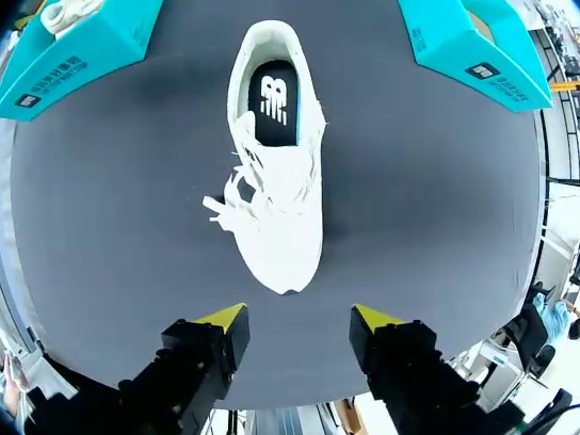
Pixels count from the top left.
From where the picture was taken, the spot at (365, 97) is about 27cm away.
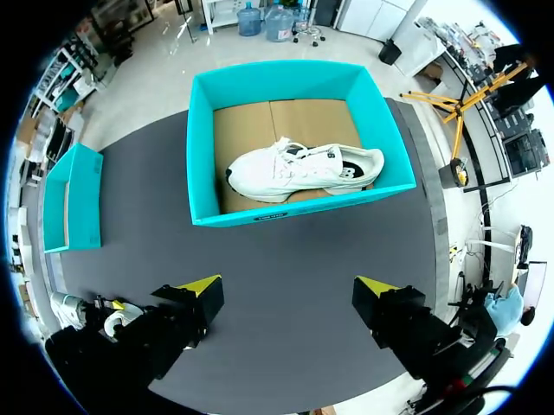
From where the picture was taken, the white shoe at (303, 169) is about 29cm away.
